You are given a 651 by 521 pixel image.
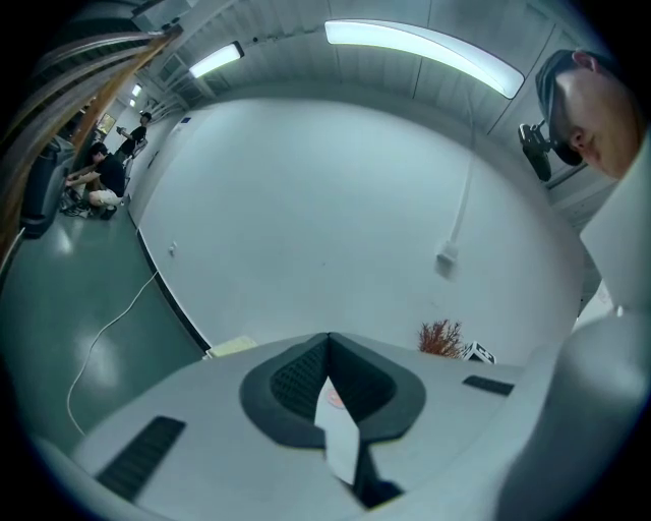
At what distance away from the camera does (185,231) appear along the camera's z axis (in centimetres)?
97.6

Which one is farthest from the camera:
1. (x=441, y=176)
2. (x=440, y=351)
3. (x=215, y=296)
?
(x=215, y=296)

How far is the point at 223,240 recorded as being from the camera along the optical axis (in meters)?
0.882

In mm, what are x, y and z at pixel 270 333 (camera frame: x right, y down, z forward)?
(-294, 396, 743)

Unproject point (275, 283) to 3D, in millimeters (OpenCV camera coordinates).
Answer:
(-264, 129, 780)

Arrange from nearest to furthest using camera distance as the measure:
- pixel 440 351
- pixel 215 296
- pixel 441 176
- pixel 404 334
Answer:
pixel 440 351, pixel 404 334, pixel 441 176, pixel 215 296

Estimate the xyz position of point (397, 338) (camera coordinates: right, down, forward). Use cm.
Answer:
(33.8, 37.5, 63.8)

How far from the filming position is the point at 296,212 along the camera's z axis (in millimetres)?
817

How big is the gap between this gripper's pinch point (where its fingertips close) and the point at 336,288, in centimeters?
62.3

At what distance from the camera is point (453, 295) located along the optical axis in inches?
24.32

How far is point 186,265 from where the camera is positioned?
926mm

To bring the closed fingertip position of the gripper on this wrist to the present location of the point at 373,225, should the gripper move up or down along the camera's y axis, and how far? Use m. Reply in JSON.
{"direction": "up", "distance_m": 0.221}

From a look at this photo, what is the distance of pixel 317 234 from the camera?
2.556ft

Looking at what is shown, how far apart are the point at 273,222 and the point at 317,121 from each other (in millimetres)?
833

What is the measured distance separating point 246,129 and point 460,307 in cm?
198.5

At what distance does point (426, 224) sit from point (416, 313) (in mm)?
448

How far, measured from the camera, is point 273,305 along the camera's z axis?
0.764m

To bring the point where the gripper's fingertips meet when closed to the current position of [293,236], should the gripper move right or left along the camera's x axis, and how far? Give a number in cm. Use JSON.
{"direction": "left", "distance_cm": 17.8}

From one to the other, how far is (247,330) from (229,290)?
0.852 feet

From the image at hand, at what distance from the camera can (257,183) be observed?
896 millimetres

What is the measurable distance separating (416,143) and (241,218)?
120.8 centimetres

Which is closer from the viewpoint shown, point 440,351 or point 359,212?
point 440,351

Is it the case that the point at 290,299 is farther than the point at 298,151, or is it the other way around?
the point at 298,151

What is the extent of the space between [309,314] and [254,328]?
333 mm

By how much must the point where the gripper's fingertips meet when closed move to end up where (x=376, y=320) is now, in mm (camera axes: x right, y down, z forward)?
(232, 233, 559)

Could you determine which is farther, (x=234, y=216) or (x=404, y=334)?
(x=234, y=216)

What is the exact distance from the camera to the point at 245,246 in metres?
0.843
